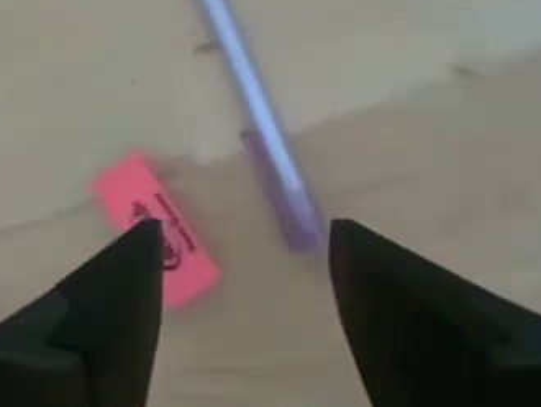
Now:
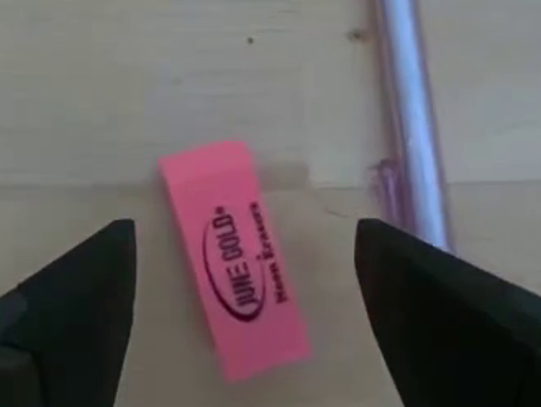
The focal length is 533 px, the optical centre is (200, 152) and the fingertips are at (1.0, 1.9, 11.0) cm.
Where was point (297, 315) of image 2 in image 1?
[206, 258]
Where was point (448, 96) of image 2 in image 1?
[277, 66]
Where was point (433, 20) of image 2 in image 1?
[252, 12]
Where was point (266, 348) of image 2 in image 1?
[190, 286]
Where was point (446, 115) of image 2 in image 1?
[279, 80]
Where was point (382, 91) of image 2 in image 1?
[230, 82]
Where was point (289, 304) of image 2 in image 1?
[198, 251]
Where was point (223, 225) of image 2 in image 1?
[141, 213]
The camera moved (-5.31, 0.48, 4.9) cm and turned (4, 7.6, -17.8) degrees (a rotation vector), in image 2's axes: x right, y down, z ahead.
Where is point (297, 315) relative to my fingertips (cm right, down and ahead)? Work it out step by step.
Same point in image 1: (206, 258)
Lens distortion: small
With the camera's turn undone = (206, 258) rotated by (-4, -7.6, 17.8) degrees = (96, 284)
Disparity in x = 96 - 297 = -201 px
Pixels from centre = 96 - 200 = -104 px
Depth = (focal length · move right - pixels from centre · move ahead) / disparity = (533 · (-5.31) - (-104) · 4.9) / (-201) = (-2830.23 - (-509.6)) / (-201) = -2320.63 / (-201) = 11.5 cm
Right of the camera = (x - centre x) · depth / focal length = (297 - 200) · 11.5 / 533 = 2.1 cm
Down from the camera = (y - centre y) · depth / focal length = (315 - 152) · 11.5 / 533 = 3.5 cm
Offset = (right, down, depth) - fingertips = (2.1, 3.5, 11.5) - (1.0, 1.9, 11.0) = (1.1, 1.6, 0.5) cm
Between the fingers? maybe
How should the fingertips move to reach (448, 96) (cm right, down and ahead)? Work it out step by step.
Same point in image 1: (277, 66)
Lens distortion: small
With the camera's turn undone = (277, 66) rotated by (-4, -7.6, 17.8) degrees = (223, 120)
Disparity in x = 223 - 448 = -225 px
Pixels from centre = 223 - 200 = 23 px
Depth = (focal length · move right - pixels from centre · move ahead) / disparity = (533 · (-5.31) - 23 · 4.9) / (-225) = (-2830.23 - 112.7) / (-225) = -2942.93 / (-225) = 13.1 cm
Right of the camera = (x - centre x) · depth / focal length = (448 - 200) · 13.1 / 533 = 6.1 cm
Down from the camera = (y - centre y) · depth / focal length = (96 - 152) · 13.1 / 533 = -1.4 cm
Offset = (right, down, depth) - fingertips = (6.1, -1.4, 13.1) - (1.0, 1.9, 11.0) = (5.1, -3.3, 2.1) cm
Between the fingers? no
